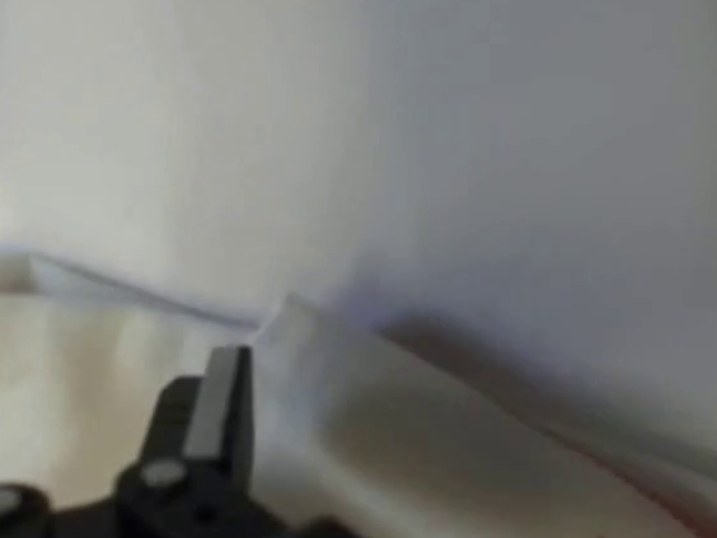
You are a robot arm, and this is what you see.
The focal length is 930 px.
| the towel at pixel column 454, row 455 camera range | 0.19 m. |
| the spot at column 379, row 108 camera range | 0.19 m. |
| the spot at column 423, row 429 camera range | 0.19 m. |
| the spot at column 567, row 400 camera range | 0.21 m. |
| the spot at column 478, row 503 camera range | 0.18 m. |
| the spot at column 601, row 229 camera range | 0.20 m. |
